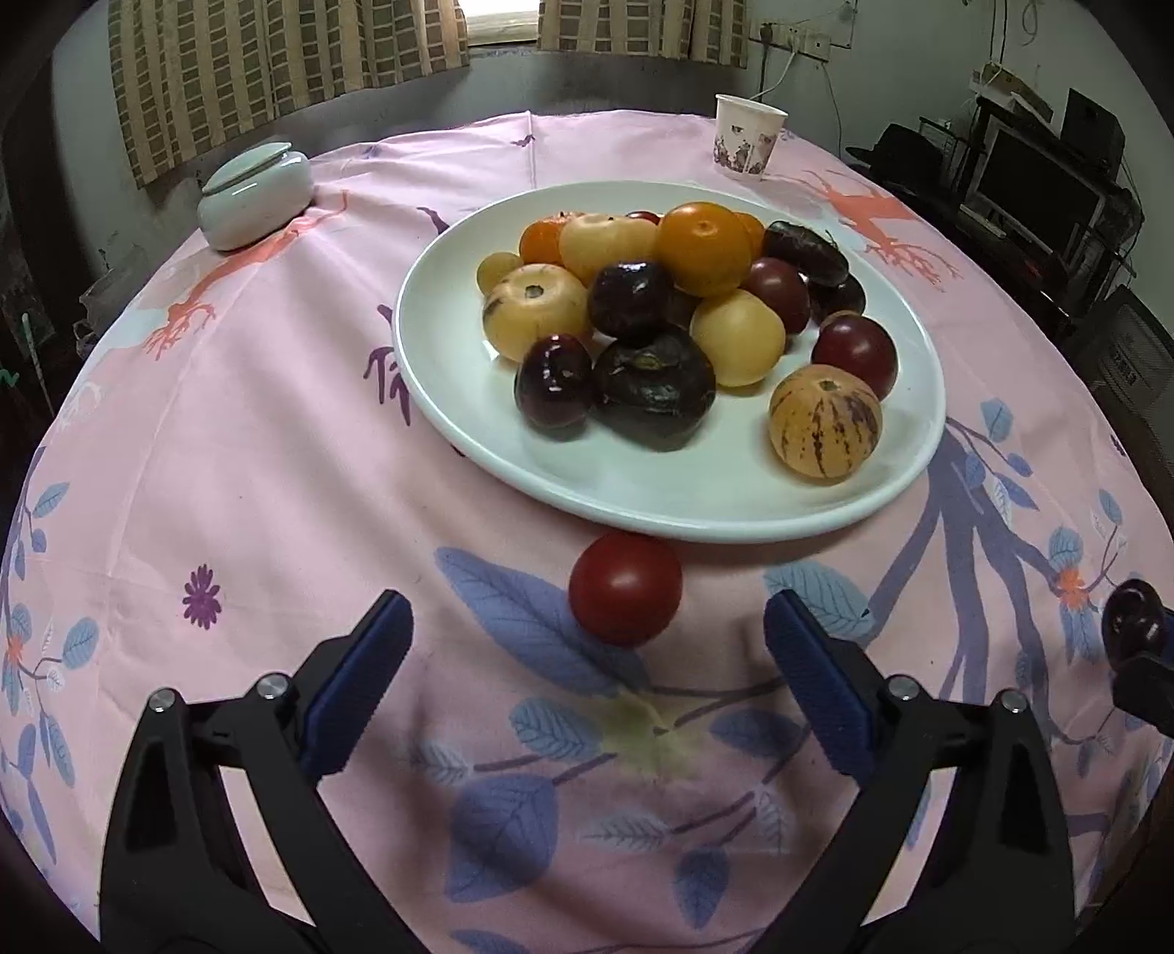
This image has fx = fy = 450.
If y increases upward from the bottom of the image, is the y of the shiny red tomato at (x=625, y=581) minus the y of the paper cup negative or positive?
negative
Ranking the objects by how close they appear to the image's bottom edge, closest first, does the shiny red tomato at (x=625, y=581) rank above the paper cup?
yes
